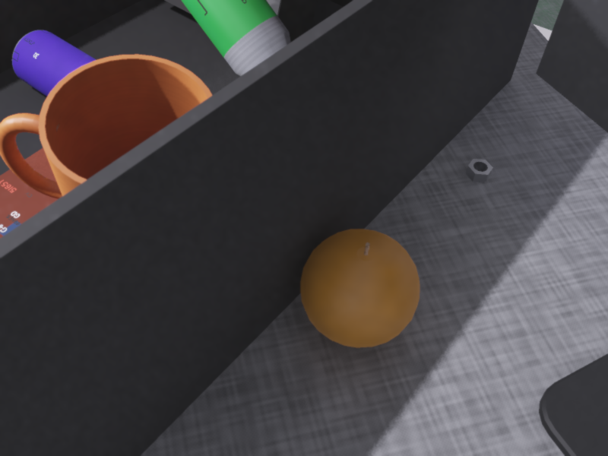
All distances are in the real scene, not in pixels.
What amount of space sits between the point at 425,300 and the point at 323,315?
0.10m

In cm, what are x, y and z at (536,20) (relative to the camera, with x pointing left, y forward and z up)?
(-90.7, 249.0, 80.6)

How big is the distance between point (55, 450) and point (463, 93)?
42.2 cm

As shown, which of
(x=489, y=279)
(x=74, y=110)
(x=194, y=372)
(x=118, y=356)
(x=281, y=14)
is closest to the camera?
(x=118, y=356)

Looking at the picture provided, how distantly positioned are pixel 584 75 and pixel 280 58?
206mm

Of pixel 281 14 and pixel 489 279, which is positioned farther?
pixel 281 14

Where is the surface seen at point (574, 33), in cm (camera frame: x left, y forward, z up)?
(-16.5, 39.0, 11.9)

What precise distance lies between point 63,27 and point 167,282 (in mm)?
460

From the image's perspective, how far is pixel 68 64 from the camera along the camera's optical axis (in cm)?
56.4

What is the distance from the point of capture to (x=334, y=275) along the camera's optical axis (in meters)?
0.41

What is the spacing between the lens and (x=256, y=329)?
1.469 feet

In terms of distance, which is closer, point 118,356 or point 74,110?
point 118,356

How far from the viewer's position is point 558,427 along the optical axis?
1.349 feet

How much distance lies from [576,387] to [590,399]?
11 mm

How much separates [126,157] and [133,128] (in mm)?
147

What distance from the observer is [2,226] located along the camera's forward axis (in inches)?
16.76

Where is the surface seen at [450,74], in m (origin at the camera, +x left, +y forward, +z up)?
(-0.115, 0.503, 0.121)

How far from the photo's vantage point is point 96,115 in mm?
369

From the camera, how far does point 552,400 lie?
42.3 centimetres

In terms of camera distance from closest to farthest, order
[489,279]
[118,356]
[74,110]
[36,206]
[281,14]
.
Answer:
1. [118,356]
2. [74,110]
3. [36,206]
4. [489,279]
5. [281,14]

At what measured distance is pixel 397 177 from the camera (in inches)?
20.84

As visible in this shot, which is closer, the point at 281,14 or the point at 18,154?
the point at 18,154

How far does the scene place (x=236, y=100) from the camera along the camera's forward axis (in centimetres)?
28.7
